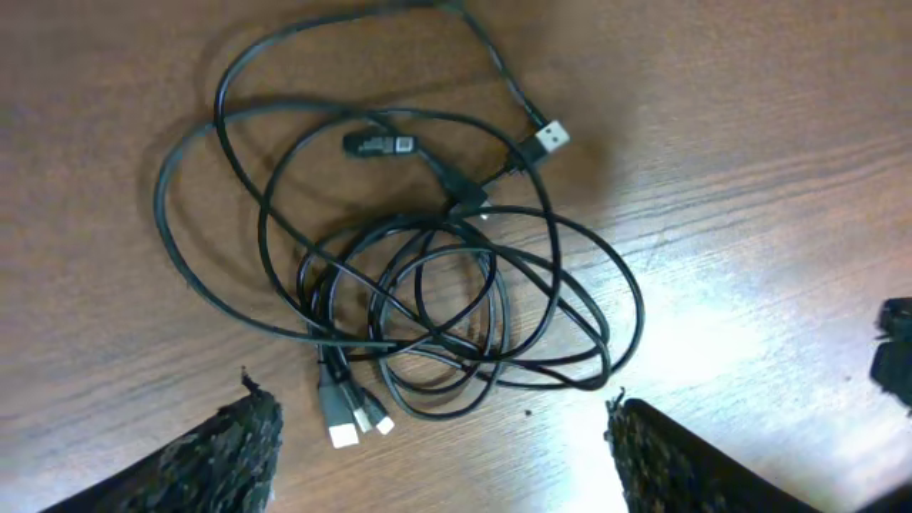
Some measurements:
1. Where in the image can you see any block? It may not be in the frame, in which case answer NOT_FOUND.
NOT_FOUND
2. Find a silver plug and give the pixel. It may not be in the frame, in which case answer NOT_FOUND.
(549, 138)
